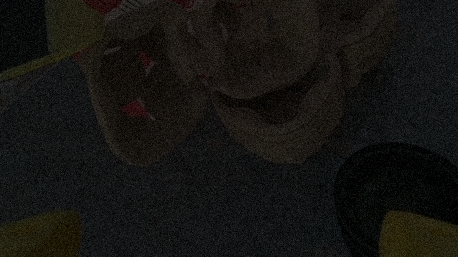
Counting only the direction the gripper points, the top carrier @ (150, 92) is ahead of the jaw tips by 177 mm.
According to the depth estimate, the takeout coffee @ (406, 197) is 265 mm from the camera.
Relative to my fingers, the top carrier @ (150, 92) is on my left.
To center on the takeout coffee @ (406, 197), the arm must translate right.
